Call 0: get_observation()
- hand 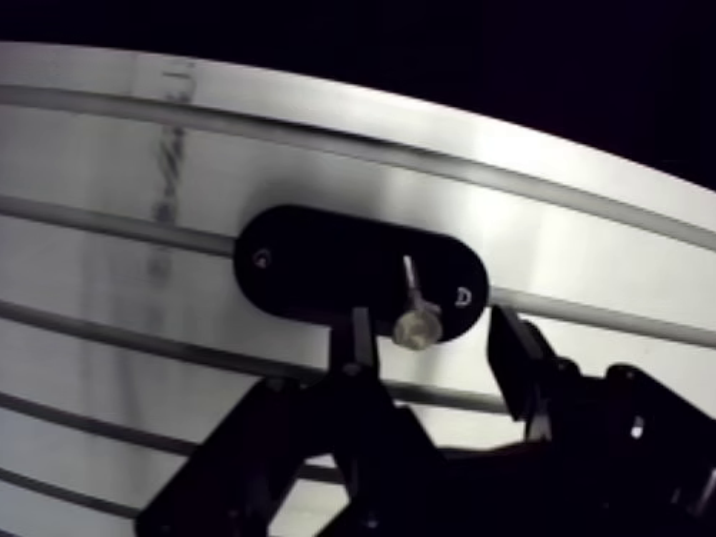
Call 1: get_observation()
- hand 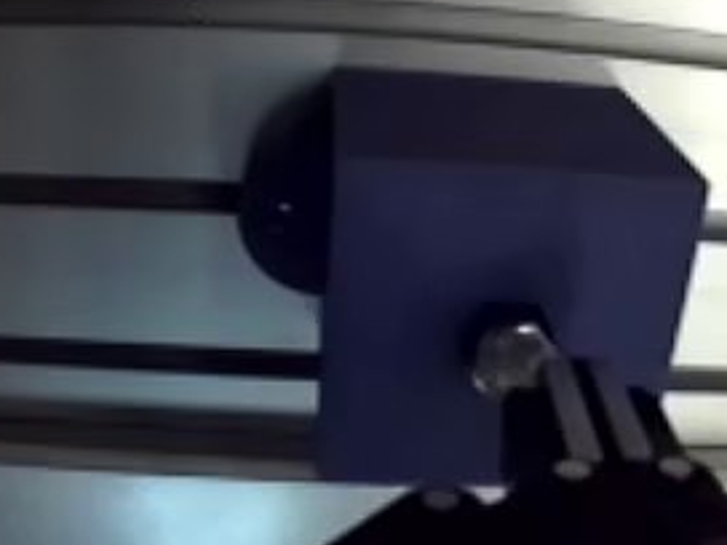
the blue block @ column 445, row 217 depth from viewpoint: 0.197 meters
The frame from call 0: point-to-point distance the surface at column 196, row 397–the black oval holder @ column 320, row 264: 0.085 meters
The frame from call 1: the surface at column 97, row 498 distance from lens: 0.295 meters
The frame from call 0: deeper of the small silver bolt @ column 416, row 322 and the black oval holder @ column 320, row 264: the black oval holder
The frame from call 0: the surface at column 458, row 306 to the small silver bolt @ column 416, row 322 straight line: 0.048 meters
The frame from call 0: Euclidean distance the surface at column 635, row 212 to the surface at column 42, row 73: 0.275 meters
